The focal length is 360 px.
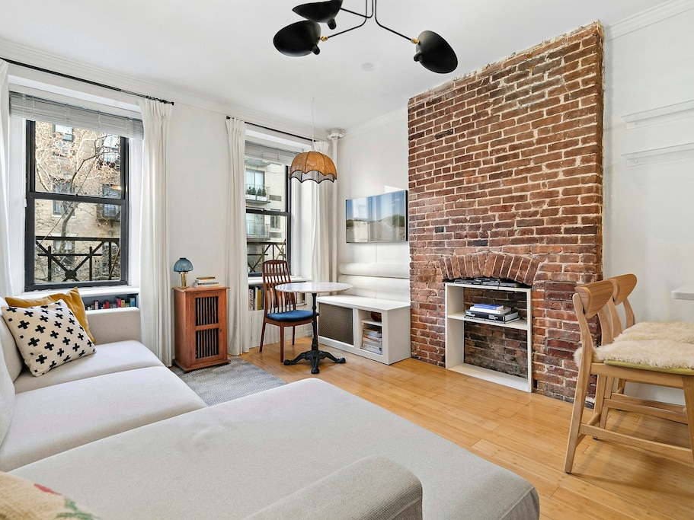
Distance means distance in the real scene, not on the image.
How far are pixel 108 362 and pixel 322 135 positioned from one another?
372 cm

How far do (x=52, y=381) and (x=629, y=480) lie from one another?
2.96m

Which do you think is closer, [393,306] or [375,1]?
[375,1]

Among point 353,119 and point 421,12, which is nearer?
point 421,12

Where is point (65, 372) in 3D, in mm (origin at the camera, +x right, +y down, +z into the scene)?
(-1565, 627, 1970)

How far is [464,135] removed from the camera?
3.35m

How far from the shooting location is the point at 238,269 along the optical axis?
395 cm

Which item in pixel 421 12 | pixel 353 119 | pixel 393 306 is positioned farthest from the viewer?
pixel 353 119

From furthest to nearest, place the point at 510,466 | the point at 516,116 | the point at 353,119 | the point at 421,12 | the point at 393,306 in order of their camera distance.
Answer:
1. the point at 353,119
2. the point at 393,306
3. the point at 516,116
4. the point at 421,12
5. the point at 510,466

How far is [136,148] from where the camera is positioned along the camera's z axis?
3499 mm

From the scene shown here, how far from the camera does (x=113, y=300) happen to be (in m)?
3.30

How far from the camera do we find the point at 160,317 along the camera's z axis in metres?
3.38

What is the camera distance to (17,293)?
290cm

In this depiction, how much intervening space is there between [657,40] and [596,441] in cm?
262

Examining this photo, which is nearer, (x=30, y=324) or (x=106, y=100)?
(x=30, y=324)

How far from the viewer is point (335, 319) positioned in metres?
4.10

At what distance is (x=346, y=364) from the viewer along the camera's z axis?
3576mm

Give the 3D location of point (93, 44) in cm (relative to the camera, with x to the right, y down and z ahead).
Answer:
(-198, -168, 276)

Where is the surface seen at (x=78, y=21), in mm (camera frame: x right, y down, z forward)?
(-1883, -1667, 2481)

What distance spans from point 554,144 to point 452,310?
1628 mm

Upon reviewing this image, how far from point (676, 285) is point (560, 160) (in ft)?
3.67

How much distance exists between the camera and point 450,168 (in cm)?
347

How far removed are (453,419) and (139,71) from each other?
383 cm
